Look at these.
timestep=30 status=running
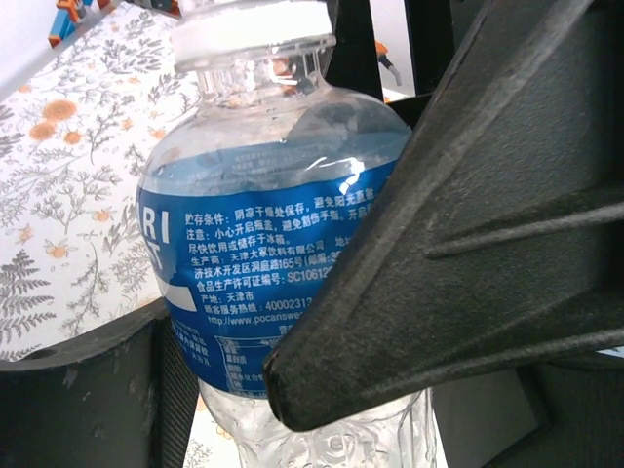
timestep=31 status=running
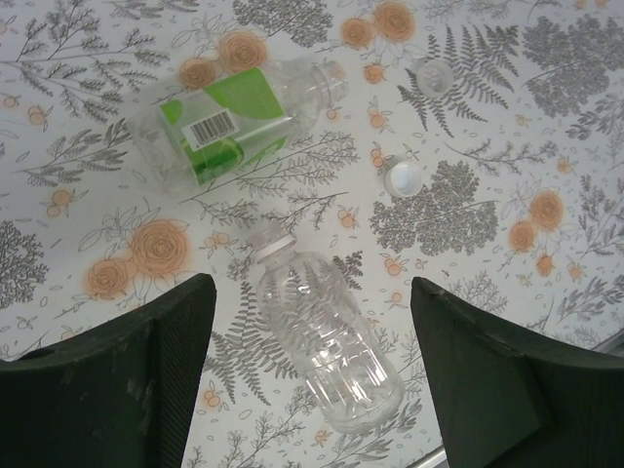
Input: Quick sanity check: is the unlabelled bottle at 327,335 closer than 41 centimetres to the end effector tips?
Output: Yes.
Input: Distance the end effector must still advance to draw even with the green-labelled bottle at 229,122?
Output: 13.7 centimetres.
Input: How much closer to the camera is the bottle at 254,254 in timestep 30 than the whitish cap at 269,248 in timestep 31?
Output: 19.1 centimetres.
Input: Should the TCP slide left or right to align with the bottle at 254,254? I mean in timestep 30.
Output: Left.
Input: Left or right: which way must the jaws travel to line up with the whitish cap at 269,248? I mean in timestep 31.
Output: Left.
